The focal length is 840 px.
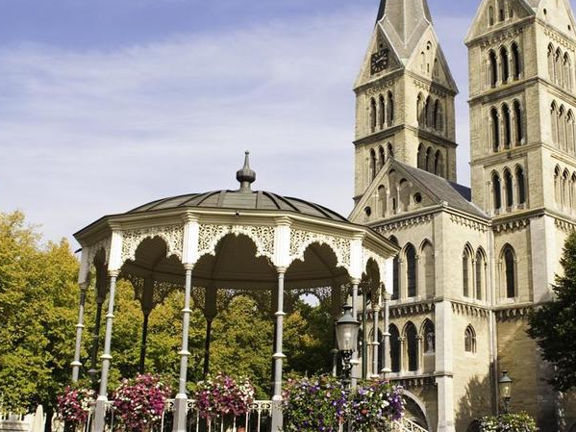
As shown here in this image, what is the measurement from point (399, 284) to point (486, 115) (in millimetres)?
14513

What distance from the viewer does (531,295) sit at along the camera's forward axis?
51.8 m

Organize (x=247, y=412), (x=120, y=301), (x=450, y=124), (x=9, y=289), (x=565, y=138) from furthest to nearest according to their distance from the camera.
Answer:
(x=450, y=124) → (x=565, y=138) → (x=120, y=301) → (x=9, y=289) → (x=247, y=412)

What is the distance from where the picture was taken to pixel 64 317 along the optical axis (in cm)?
4132

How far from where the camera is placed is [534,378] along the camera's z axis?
50.5m

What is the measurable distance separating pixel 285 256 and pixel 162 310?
107ft

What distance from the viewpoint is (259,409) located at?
60.3ft

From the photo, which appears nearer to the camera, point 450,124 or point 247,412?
point 247,412

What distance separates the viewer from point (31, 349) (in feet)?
134

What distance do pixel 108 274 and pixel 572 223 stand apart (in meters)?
40.3

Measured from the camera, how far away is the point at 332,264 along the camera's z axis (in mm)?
24257

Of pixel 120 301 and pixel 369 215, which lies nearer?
pixel 120 301

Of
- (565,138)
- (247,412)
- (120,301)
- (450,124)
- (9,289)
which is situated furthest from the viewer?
(450,124)

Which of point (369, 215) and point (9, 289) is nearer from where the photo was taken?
point (9, 289)

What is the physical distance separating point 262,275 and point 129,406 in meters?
7.55

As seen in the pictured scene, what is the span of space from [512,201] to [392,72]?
1967 centimetres

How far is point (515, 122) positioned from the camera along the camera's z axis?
57.2m

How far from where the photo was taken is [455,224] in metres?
52.4

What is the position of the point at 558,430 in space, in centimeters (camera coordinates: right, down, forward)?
(1607, 1279, 4823)

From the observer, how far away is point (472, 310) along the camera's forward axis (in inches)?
2062

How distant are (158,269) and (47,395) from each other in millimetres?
19947

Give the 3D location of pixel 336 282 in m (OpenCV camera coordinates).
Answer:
(1.41, 1.92, 24.22)

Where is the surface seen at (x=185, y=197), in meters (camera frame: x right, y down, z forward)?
(-2.49, -0.45, 21.11)
